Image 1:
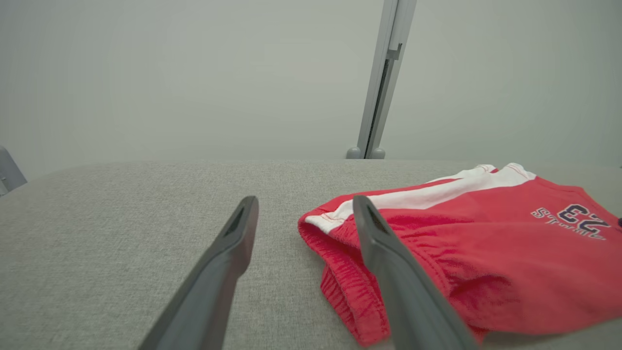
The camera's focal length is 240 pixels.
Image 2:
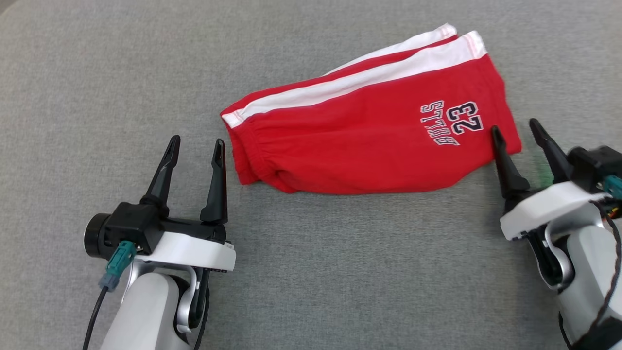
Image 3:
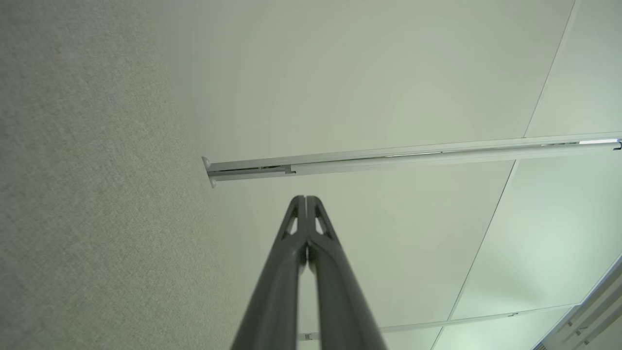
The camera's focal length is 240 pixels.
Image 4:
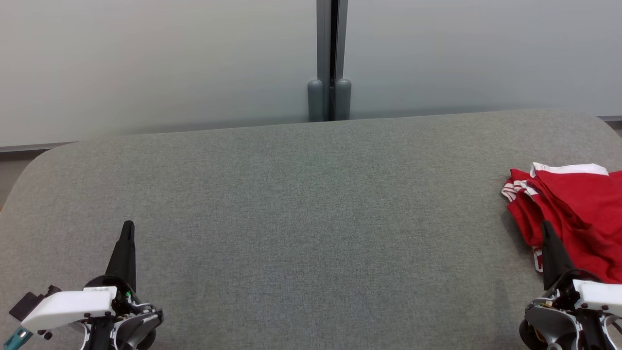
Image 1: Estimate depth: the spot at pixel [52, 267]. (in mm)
167 mm

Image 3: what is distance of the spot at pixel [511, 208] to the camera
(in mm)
904 mm

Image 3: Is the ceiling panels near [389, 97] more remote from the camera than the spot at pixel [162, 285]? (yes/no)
Yes

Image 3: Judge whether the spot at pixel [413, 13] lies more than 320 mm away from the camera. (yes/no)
Yes

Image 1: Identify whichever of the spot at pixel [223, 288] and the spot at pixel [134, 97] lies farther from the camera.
The spot at pixel [134, 97]

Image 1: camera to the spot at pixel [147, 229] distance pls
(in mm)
203 mm

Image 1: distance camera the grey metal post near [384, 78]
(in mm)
611 mm

